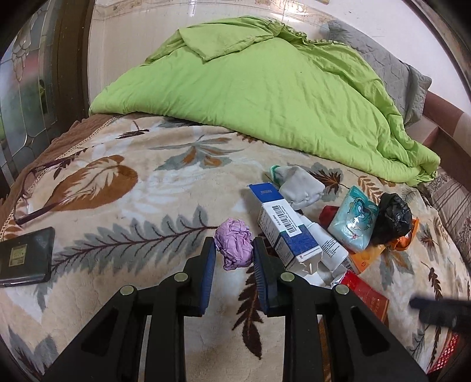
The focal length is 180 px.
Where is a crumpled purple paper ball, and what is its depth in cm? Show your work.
Position in the image: (235, 253)
Edges: (229, 218), (239, 267)
Apparent size = sqrt((239 - 229)^2 + (267 - 218)^2) = 50 px
Real size: about 3.1 cm
Distance = focal length * real size / apparent size = 180 * 3.1 / 50 = 11.2 cm
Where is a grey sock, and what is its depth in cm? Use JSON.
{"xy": [300, 188], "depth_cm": 20.7}
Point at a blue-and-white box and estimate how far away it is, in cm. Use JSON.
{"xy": [282, 229], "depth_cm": 16.9}
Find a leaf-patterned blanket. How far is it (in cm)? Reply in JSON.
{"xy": [132, 235], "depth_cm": 16.6}
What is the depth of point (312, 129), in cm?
40.2
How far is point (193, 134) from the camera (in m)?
0.339
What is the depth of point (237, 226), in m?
0.111
